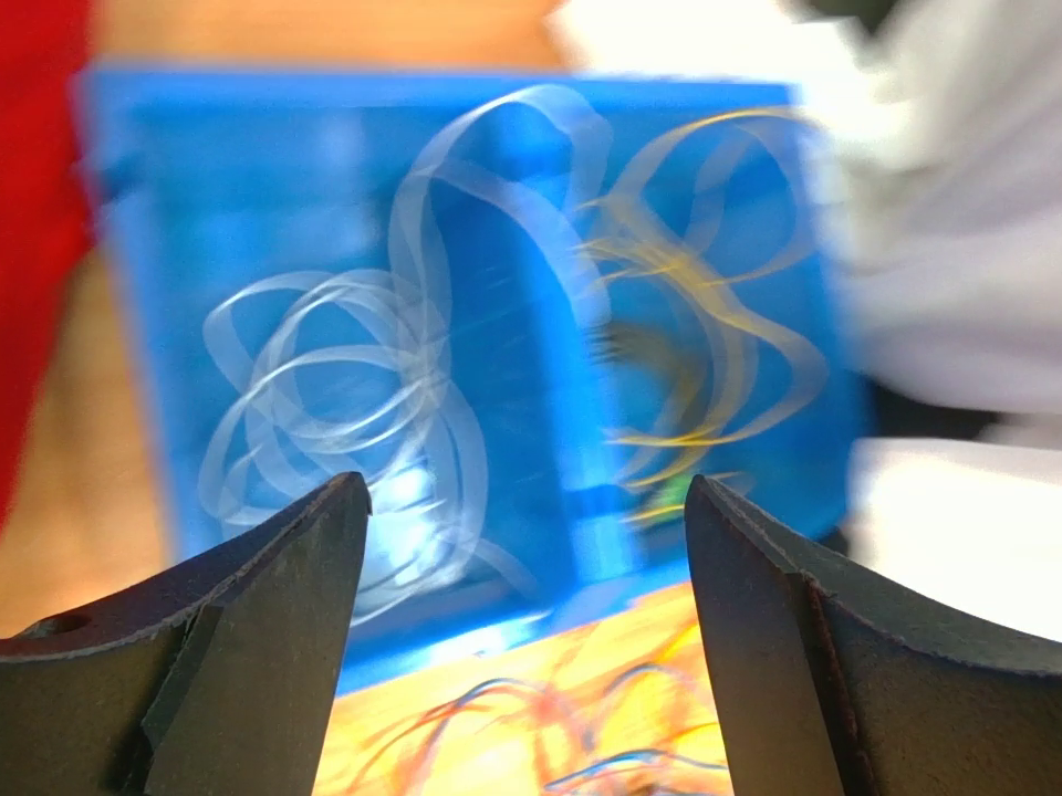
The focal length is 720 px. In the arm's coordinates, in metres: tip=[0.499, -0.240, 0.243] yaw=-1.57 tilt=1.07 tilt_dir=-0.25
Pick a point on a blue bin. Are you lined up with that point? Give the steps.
Blue bin: pixel (143, 250)
Going straight down, the gripper lands at: (340, 498)
Gap right in the image ≈ -0.084 m
Gap up in the image ≈ 0.076 m
Image right, in the arm's axes = (cos(yaw), sin(yaw)) = (cos(-1.57), sin(-1.57)) = (0.001, -1.000)
Image up, in the arm's axes = (-sin(yaw), cos(yaw)) = (1.000, 0.001)
Move = gap right · image right + gap up · image up = -0.084 · (0.001, -1.000) + 0.076 · (1.000, 0.001) = (0.076, 0.084) m
Target = tip + move = (0.499, -0.240) + (0.076, 0.084) = (0.575, -0.156) m
Distance to move = √(0.076² + 0.084²) = 0.113 m
Lined up (within 0.02 m)? 0.113 ≥ 0.02, so no
